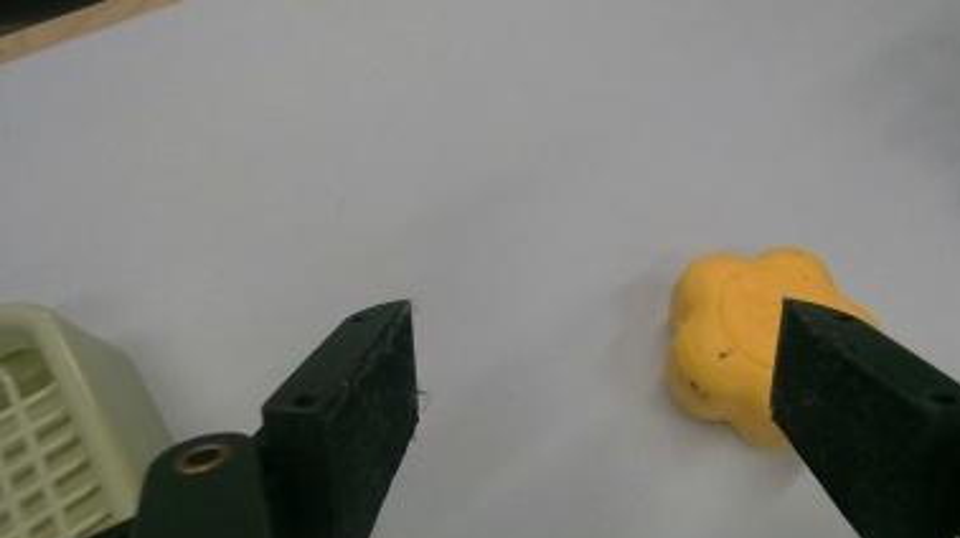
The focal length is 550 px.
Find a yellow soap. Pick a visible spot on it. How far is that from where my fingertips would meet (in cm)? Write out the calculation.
Where the fingertips would meet: at (585, 341), depth ≈ 11.4 cm
Yellow soap: at (730, 290), depth ≈ 16.9 cm
Ahead = object depth − fingertip depth = 16.9 − 11.4 = 5.5 cm
Right of the fingertips ≈ 4.9 cm
Down from the fingertips ≈ -1.2 cm
Distance = √(ahead² + right² + down²) = √(5.5² + 4.9² + (-1.2)²) = 7.5 cm
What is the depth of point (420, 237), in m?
0.224
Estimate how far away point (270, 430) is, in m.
0.068
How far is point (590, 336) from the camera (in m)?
0.199
